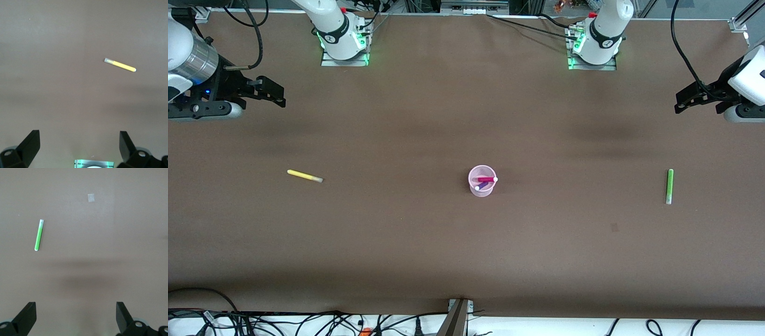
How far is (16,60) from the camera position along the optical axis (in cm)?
56.6

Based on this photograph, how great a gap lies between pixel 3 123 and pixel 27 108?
14.4 centimetres

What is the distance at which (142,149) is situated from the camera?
62.5 centimetres

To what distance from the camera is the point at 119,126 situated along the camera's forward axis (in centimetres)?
60.6

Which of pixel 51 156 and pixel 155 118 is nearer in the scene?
pixel 155 118

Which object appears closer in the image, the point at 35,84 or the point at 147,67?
the point at 147,67

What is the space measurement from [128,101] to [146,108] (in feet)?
0.285

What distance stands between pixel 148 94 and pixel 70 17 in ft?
1.457

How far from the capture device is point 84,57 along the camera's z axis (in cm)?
54.6

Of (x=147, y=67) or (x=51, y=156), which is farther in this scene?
(x=51, y=156)

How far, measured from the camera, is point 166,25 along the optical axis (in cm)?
49.8

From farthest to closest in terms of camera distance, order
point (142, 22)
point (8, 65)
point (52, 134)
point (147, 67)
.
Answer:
1. point (52, 134)
2. point (8, 65)
3. point (147, 67)
4. point (142, 22)

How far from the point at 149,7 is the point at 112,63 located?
0.794 ft

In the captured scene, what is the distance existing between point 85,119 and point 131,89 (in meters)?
0.238

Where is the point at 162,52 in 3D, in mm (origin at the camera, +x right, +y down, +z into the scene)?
(311, -126, 521)

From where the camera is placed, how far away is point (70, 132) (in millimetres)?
628

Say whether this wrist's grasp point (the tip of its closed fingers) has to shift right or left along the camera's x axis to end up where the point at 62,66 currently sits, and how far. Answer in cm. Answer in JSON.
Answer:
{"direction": "left", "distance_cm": 8.3}

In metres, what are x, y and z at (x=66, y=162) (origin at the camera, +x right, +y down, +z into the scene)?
(-0.085, 0.387, 0.668)

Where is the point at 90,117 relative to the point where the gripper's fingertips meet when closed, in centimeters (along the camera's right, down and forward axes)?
(3.3, 9.1, 44.1)

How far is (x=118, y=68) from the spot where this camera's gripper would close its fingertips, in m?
0.427

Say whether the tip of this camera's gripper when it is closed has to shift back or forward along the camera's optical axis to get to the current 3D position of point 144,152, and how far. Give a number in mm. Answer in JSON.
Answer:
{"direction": "back", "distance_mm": 60}

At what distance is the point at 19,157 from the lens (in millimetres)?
109

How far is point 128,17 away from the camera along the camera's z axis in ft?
1.644

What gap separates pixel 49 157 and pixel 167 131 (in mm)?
574

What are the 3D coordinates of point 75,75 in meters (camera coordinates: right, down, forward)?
(-0.035, -0.037, 0.565)

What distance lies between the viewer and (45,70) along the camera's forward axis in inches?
22.39

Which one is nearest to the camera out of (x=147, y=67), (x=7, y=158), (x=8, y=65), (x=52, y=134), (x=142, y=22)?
(x=7, y=158)
